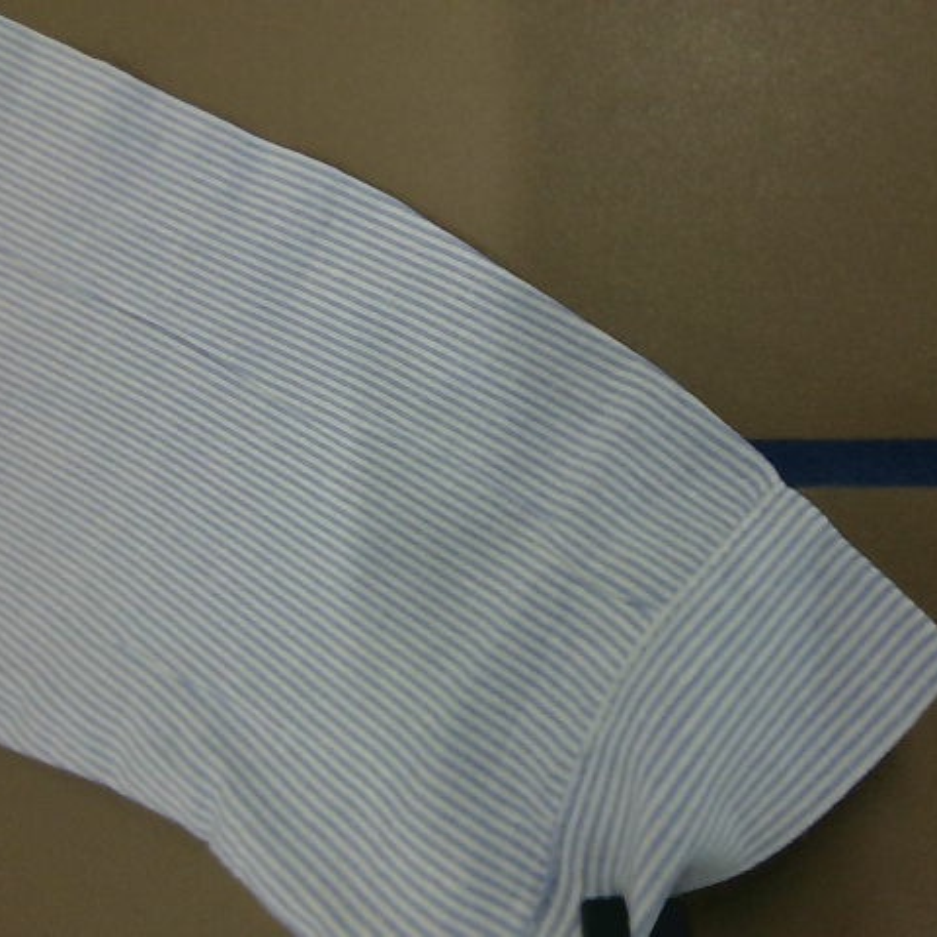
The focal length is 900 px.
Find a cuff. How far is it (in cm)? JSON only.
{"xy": [770, 723], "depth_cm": 16.6}
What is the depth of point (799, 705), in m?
0.17
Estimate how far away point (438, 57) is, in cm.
20.5
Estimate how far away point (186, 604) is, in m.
0.21
